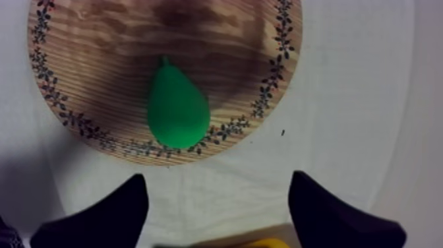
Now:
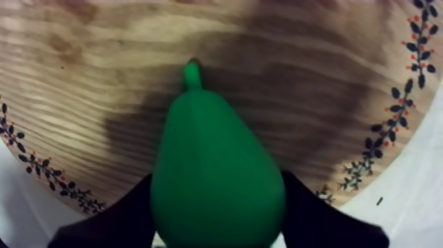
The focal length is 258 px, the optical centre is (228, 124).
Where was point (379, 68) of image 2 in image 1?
[261, 51]
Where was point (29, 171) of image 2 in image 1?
[65, 124]
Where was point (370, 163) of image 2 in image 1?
[266, 100]
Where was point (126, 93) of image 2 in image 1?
[139, 69]
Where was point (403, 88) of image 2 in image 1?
[276, 59]
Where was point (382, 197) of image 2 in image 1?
[283, 130]
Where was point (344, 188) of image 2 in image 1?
[254, 116]
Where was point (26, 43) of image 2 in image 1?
[79, 41]
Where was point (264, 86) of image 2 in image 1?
[205, 63]
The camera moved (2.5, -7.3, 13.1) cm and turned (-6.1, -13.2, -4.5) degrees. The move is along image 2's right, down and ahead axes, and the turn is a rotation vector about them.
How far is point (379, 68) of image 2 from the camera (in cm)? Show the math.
Same point in image 1: (261, 51)
Lens distortion: too large to triangulate
Depth by eye ≈ 11.2 cm
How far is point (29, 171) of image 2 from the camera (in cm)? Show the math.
Same point in image 1: (65, 124)
Lens distortion: too large to triangulate
Depth by eye ≈ 14.0 cm
